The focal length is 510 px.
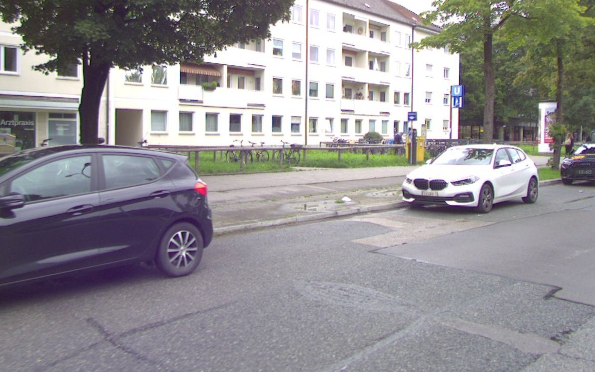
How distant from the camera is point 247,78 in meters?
38.8

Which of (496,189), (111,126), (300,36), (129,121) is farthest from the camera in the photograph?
(300,36)

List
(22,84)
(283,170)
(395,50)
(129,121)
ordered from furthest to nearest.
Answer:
(395,50), (129,121), (22,84), (283,170)

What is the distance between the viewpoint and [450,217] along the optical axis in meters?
10.6

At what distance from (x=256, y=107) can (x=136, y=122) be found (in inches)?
392

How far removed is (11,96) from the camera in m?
24.9

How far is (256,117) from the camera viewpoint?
39488 millimetres

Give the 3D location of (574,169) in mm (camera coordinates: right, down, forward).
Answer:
(9604, -609, 19128)

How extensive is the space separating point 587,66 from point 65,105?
2666 cm

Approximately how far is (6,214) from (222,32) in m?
15.4

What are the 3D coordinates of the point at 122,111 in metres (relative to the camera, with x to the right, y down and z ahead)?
(-11.53, -4.71, 32.47)

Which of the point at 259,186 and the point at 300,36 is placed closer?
the point at 259,186

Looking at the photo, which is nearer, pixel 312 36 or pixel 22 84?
pixel 22 84

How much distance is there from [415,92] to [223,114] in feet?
87.2

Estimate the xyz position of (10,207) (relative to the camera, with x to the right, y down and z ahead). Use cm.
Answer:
(-255, 20, 432)

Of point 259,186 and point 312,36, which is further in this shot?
point 312,36

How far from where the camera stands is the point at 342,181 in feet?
51.8

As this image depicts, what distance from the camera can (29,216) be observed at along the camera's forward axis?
4395 millimetres

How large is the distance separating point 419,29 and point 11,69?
139 feet

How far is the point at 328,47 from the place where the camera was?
43.9 m

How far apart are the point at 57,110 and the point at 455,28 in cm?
2057

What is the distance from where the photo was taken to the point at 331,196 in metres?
12.9

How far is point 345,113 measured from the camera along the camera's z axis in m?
46.4
